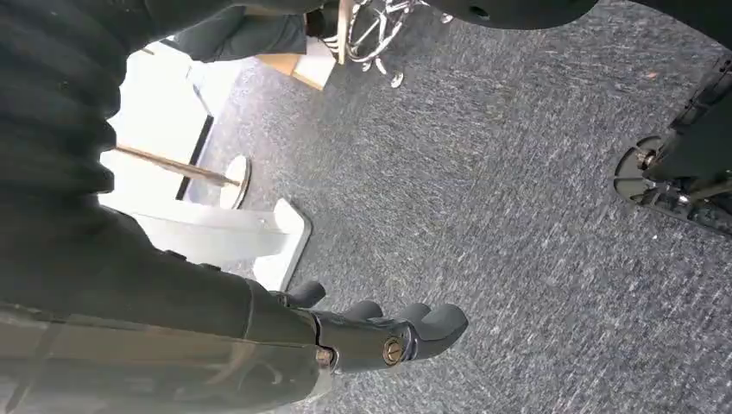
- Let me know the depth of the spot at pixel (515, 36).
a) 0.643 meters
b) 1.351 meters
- a) 0.643 meters
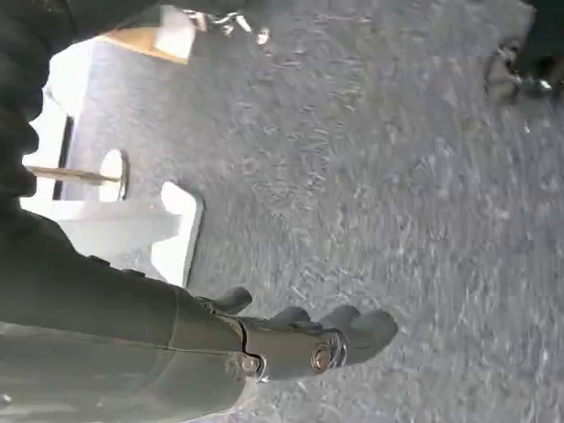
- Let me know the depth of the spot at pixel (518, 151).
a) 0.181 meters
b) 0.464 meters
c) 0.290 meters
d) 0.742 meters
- b) 0.464 meters
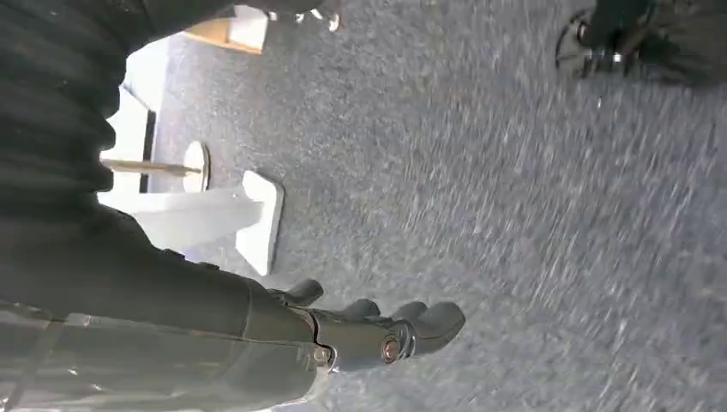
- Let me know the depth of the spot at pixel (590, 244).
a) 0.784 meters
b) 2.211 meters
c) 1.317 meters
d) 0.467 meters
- d) 0.467 meters
